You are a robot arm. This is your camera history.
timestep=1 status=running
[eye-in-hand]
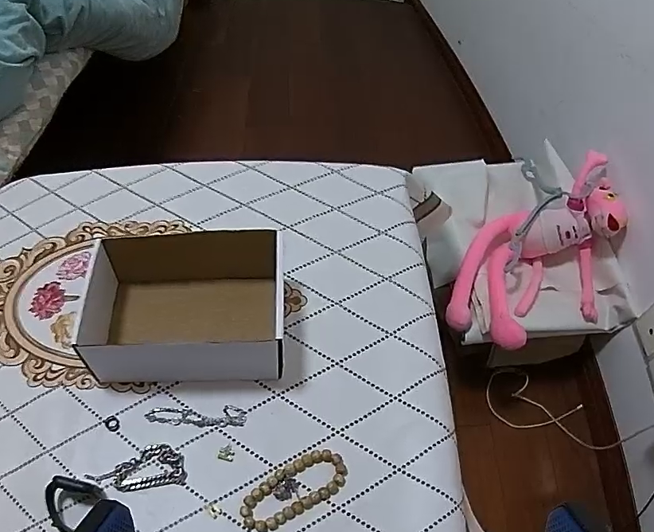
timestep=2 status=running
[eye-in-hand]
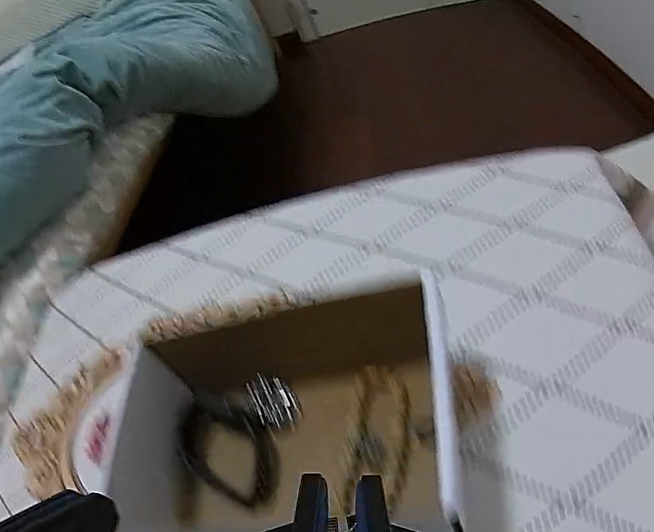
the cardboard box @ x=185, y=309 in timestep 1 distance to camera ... 46.9 cm
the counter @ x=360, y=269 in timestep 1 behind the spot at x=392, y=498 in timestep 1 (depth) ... 15.0 cm
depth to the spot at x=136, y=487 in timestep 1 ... 35.6 cm
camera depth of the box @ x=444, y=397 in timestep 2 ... 18.9 cm
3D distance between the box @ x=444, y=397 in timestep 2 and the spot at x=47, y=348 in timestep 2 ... 41.8 cm
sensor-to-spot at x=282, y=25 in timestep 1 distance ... 190.0 cm
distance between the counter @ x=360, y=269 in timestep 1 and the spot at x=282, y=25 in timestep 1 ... 173.7 cm
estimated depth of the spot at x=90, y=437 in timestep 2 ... 33.7 cm
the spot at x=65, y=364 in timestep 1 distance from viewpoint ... 42.4 cm
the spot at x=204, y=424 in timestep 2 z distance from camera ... 30.4 cm
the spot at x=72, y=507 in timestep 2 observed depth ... 13.4 cm
